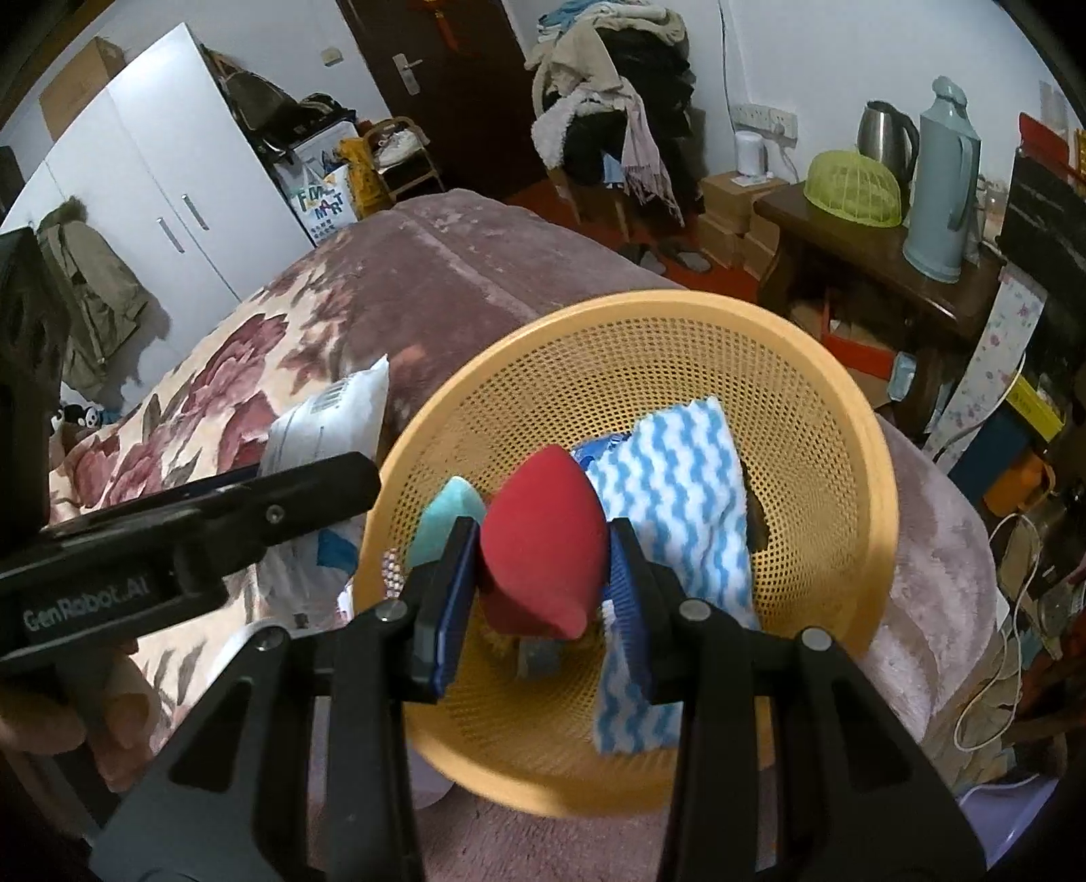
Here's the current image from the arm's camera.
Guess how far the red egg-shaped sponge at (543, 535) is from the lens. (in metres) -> Looks like 0.101 metres.
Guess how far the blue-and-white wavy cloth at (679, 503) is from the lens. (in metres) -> Looks like 0.185 metres.
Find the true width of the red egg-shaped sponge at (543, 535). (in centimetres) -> 3.4 centimetres or so.
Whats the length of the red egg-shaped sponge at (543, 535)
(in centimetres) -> Best guess, 5.2 centimetres.
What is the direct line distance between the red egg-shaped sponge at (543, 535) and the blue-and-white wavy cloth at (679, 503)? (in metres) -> About 0.106 metres.
